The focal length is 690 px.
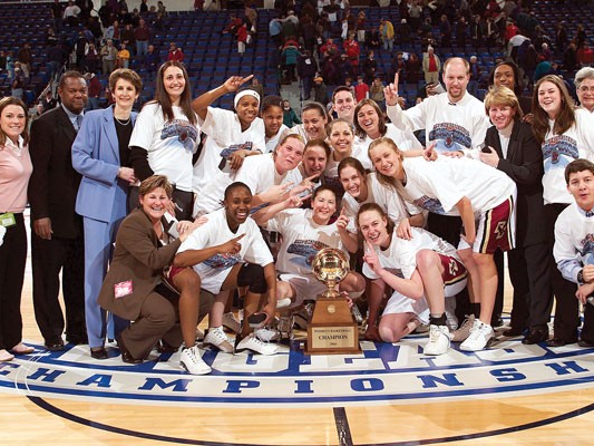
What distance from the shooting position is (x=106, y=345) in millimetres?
4716

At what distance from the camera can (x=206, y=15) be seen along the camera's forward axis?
2018cm

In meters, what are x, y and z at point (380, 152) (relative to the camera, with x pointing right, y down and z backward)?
(0.55, -0.46, -4.48)

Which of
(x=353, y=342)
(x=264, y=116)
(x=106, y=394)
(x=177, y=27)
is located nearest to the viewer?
(x=106, y=394)

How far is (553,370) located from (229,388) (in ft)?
6.08

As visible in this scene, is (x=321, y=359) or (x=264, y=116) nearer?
(x=321, y=359)

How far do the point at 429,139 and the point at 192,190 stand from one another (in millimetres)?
1800

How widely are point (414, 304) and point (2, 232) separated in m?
2.71

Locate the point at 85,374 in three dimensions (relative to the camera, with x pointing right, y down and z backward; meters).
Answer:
(-1.25, 0.89, -4.05)

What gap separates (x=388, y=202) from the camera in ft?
15.7

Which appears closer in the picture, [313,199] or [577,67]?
[313,199]

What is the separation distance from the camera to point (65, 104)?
15.1 ft

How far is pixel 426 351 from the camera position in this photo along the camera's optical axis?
434cm

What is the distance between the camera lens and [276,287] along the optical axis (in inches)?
189

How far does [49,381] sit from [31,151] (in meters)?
1.53

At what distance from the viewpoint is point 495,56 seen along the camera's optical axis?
53.5 feet

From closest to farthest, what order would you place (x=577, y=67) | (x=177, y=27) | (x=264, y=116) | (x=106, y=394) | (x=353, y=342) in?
(x=106, y=394)
(x=353, y=342)
(x=264, y=116)
(x=577, y=67)
(x=177, y=27)

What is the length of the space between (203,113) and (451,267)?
2.08m

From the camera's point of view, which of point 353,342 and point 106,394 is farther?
point 353,342

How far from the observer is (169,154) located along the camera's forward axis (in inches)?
180

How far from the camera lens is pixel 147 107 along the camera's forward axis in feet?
14.9

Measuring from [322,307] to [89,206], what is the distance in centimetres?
164

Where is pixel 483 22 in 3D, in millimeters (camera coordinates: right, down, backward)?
(4620, -4966, -17013)
